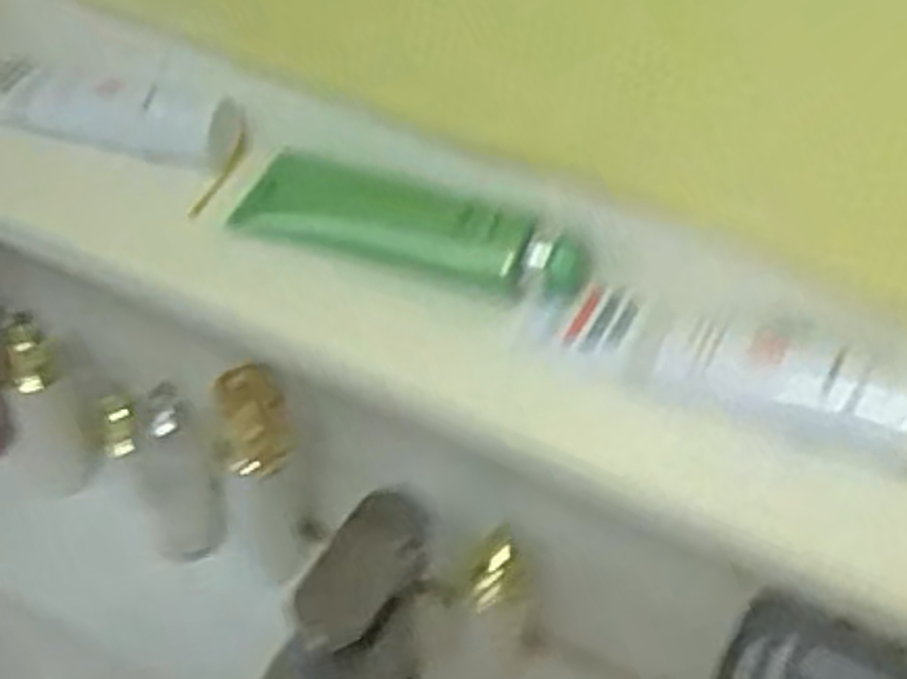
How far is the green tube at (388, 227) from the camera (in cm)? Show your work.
Edge pixels: (244, 194), (590, 278)
True size: about 15.6 cm
Size in the image = sqrt((590 - 244)^2 + (278 - 194)^2) = 356 px
Focal length: about 1180 px
Distance from the camera = focal length * true size / size in the image = 1180 * 15.6 / 356 = 51.7 cm
